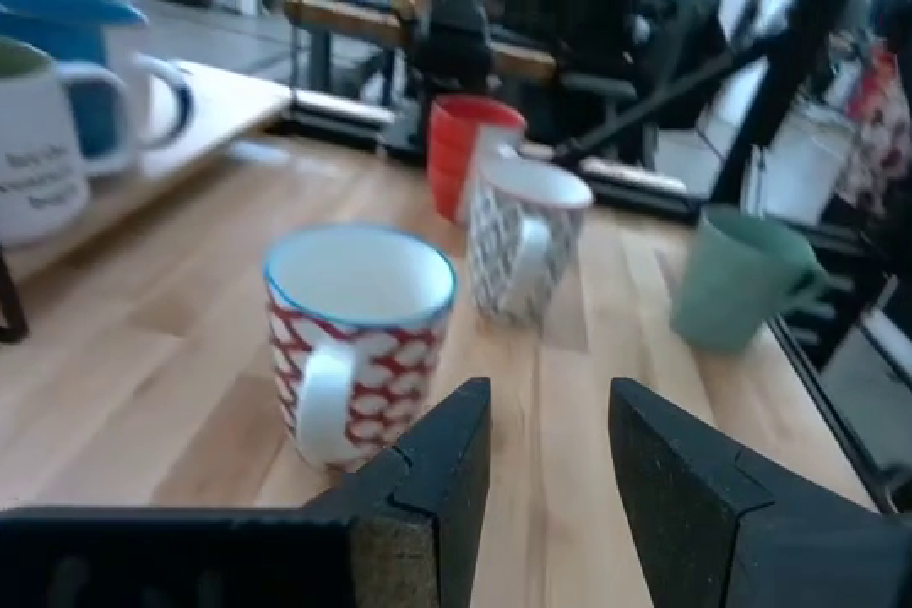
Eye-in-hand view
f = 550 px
(1) Is the blue-and-white mug at pixel (83, 31) on the left or right of the gripper as seen in the photo?
Solution: I'd say left.
(2) from the fingertips, is the red-patterned mug at pixel (360, 284) under 38 cm away
Solution: Yes
(3) Along the approach axis only, how far from the fingertips to the blue-and-white mug at pixel (83, 31)?
Solution: 25.7 cm more.
(4) Tell me whether the blue-and-white mug at pixel (83, 31) is above or below the gripper axis in the wrist view, and how far.
Solution: Should be 10.1 cm up.
